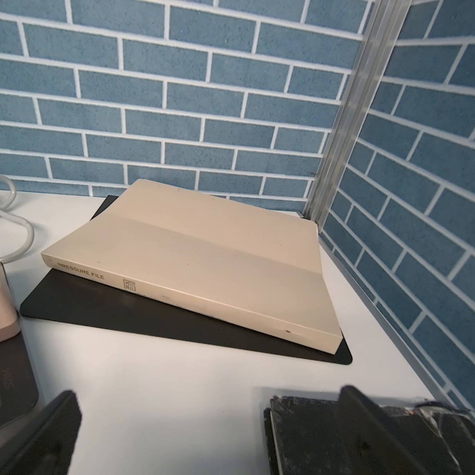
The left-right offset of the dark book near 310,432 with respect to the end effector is seven centimetres to the right.
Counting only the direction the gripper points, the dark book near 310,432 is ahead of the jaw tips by four centimetres.
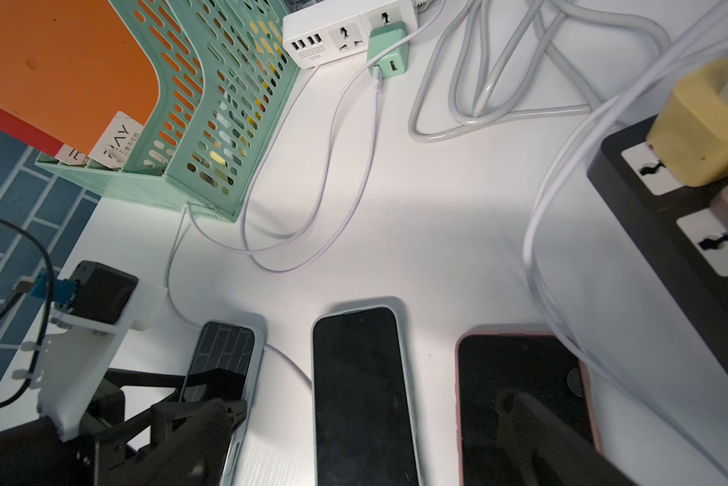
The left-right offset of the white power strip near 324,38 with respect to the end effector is five centimetres to the left.
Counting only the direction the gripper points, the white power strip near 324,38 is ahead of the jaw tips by thirty-five centimetres.
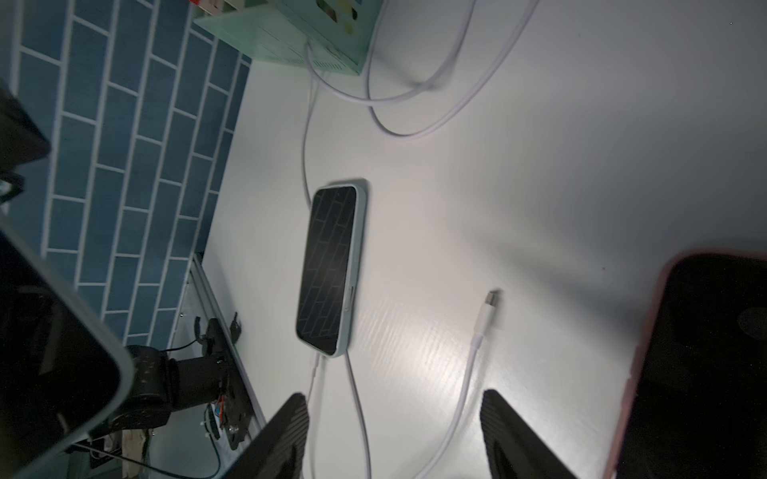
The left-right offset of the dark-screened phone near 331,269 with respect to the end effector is five centimetres to the left.
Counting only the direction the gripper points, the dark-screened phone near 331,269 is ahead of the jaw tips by fifteen centimetres.
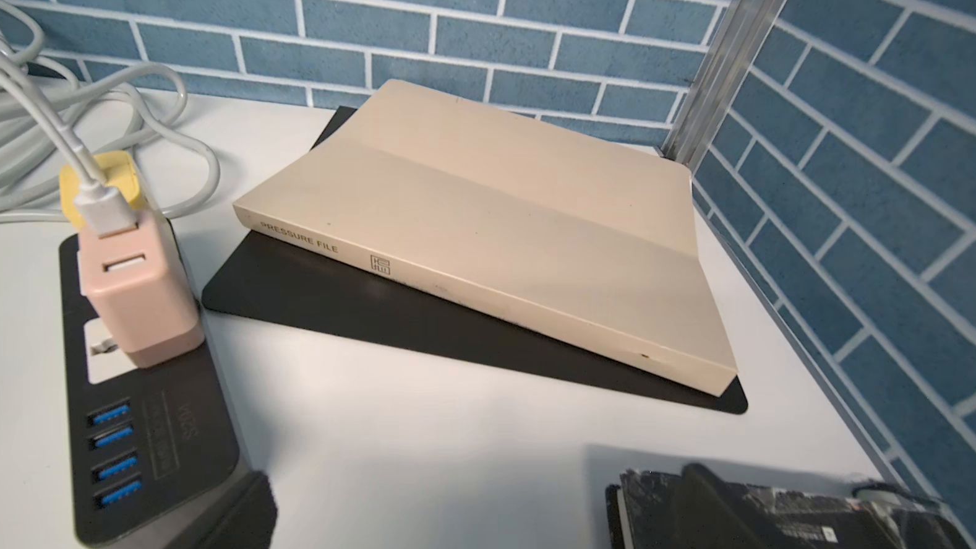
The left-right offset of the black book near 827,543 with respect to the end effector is fourteen centimetres to the right.
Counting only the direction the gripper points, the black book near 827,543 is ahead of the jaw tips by three centimetres.
